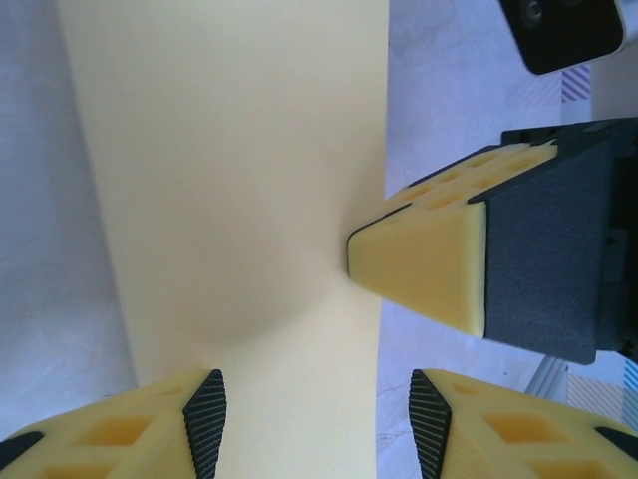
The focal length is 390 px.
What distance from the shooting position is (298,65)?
15.6 cm

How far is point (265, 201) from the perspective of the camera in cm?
15.2

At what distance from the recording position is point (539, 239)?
0.309ft

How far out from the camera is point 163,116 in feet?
0.404

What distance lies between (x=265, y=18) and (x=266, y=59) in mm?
15

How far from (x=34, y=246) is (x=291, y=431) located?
0.122m

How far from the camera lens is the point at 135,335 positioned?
0.400 feet

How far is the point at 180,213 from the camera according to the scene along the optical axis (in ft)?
0.423

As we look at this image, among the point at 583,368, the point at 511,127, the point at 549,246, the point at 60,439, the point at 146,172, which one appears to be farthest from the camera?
the point at 583,368

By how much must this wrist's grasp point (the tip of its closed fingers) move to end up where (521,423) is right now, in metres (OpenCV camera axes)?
(0.036, -0.003, -0.024)

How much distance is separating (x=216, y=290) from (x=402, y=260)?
0.068 metres

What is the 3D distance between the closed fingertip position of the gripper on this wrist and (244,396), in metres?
0.068

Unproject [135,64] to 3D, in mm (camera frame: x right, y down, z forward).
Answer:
(-53, -53, 116)

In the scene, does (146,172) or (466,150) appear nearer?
(146,172)

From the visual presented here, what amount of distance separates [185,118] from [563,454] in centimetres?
12.8

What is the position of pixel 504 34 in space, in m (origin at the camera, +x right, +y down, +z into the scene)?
(0.165, -0.178, 0.334)

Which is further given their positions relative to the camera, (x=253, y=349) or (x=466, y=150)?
(x=466, y=150)

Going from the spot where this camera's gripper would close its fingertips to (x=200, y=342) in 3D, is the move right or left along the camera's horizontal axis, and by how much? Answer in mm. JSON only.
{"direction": "left", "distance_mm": 40}

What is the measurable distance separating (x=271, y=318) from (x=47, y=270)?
0.253ft

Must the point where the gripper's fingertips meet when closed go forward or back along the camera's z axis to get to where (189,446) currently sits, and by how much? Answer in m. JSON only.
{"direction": "back", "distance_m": 0.023}

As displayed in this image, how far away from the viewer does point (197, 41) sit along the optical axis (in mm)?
129

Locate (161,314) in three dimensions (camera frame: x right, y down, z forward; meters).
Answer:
(-0.050, 0.024, 0.128)

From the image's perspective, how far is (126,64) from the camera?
11.4 centimetres

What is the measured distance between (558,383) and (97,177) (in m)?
0.707

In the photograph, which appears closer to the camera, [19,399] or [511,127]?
[19,399]

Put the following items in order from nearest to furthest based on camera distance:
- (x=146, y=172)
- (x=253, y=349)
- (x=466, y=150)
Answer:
(x=146, y=172) → (x=253, y=349) → (x=466, y=150)

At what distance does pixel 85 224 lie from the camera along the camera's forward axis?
110 millimetres
